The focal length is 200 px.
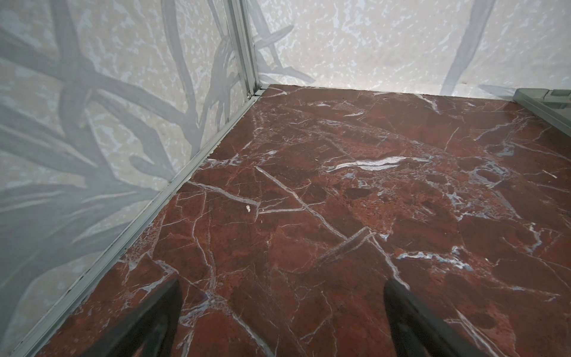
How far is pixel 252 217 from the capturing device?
8.45 inches

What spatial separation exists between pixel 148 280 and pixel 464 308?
25.5 cm

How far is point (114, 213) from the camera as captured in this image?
264mm

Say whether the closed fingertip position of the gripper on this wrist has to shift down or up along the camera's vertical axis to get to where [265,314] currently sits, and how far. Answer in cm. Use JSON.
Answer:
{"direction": "down", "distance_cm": 4.8}

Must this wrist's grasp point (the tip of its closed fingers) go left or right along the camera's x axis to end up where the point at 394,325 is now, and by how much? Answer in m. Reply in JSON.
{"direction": "right", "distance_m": 0.048}

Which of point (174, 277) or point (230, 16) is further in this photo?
point (230, 16)

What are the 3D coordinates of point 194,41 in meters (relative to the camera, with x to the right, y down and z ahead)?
(-0.150, -0.212, 0.332)

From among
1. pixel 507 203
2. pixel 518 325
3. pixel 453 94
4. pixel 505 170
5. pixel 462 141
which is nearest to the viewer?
pixel 518 325

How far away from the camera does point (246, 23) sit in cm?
39.5

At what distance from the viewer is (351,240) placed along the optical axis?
187 mm

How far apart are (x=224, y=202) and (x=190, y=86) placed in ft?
0.735

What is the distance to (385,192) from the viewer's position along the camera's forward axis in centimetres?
21.9

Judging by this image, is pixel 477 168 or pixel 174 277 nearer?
pixel 174 277

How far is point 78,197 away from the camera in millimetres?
228

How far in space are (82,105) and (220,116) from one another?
9.06 inches

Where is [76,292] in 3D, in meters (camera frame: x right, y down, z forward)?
(-0.235, 0.121, 0.225)

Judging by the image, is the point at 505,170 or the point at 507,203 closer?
the point at 507,203

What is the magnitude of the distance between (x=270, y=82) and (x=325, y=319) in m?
0.451

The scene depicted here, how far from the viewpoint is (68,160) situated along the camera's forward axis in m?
0.215

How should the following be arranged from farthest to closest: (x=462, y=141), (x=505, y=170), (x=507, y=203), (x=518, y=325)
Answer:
1. (x=462, y=141)
2. (x=505, y=170)
3. (x=507, y=203)
4. (x=518, y=325)

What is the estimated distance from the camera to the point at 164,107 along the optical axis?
30.7 cm

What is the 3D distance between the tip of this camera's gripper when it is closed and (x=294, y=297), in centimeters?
7.7

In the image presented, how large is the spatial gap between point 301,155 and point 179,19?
266 mm

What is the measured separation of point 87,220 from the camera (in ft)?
0.783

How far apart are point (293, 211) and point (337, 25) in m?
0.333

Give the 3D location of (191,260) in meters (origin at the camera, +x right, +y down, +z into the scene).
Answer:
(-0.088, 0.073, 0.189)

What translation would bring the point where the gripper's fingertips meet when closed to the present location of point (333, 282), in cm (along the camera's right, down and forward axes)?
(4.1, 3.0, 7.1)
